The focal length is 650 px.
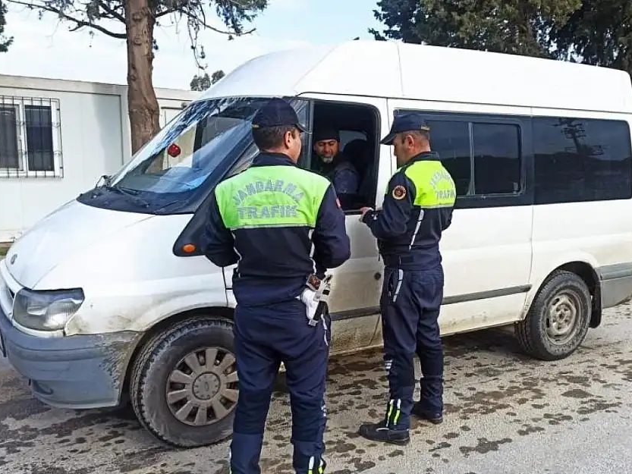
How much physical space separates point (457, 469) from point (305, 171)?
6.22 ft

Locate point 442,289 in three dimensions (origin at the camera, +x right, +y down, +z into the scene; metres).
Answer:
(0.80, 0.33, 4.07)

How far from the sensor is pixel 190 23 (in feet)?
41.6

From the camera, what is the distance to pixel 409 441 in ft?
12.9

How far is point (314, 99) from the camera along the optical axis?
410 centimetres

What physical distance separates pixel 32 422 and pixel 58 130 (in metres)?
9.13

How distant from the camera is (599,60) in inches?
738

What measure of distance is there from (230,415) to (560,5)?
1607cm

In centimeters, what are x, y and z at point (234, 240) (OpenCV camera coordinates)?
(-37, 1, 297)

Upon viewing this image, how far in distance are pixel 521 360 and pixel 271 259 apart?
11.3 ft

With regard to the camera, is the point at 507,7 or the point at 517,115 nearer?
the point at 517,115

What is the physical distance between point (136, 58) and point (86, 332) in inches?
336

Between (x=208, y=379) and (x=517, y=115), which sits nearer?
(x=208, y=379)

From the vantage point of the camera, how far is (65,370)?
3475mm

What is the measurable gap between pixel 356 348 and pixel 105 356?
1.70 m

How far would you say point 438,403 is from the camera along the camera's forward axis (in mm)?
4171

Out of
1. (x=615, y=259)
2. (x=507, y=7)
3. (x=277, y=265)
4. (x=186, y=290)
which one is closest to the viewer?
(x=277, y=265)

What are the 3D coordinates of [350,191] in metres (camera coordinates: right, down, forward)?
(0.23, -0.29, 4.21)

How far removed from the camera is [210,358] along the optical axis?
148 inches

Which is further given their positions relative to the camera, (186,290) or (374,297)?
(374,297)

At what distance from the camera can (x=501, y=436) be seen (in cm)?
401

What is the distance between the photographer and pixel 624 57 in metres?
17.2

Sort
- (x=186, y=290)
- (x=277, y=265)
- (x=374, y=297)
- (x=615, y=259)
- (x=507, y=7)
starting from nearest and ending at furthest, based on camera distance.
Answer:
(x=277, y=265) → (x=186, y=290) → (x=374, y=297) → (x=615, y=259) → (x=507, y=7)
